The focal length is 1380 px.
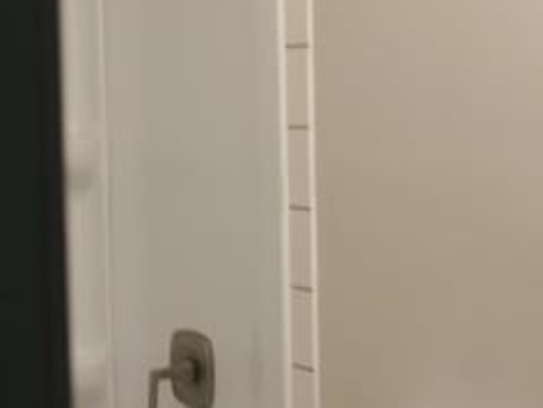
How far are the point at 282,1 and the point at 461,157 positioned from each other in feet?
1.76

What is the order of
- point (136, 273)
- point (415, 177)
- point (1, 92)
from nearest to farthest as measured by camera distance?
point (1, 92) < point (415, 177) < point (136, 273)

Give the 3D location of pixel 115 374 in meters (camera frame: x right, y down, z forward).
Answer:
(-0.34, 0.38, 3.06)

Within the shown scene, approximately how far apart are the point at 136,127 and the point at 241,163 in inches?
16.1

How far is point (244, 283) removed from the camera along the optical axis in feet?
8.69

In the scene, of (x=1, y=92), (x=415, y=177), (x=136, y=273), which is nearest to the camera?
(x=1, y=92)

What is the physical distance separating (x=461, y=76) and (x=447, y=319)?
0.39 m

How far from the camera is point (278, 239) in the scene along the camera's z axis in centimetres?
256

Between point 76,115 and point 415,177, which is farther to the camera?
point 76,115

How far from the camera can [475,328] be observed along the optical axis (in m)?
2.18

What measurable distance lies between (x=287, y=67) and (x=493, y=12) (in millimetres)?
525

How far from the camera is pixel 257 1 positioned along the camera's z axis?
2572mm

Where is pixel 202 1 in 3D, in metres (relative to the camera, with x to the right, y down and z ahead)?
(-0.14, -0.40, 2.73)

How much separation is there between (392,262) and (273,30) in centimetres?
51

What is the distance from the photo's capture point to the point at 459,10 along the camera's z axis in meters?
2.17

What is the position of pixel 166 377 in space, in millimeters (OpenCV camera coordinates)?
(-216, 354, 2835)

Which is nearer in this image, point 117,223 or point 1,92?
point 1,92

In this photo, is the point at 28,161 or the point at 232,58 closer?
the point at 28,161

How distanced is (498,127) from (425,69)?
19 centimetres

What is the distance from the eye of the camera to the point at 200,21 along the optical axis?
274 centimetres

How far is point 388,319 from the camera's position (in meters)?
2.34

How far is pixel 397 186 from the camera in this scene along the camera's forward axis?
2306 mm

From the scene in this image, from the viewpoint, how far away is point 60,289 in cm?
48
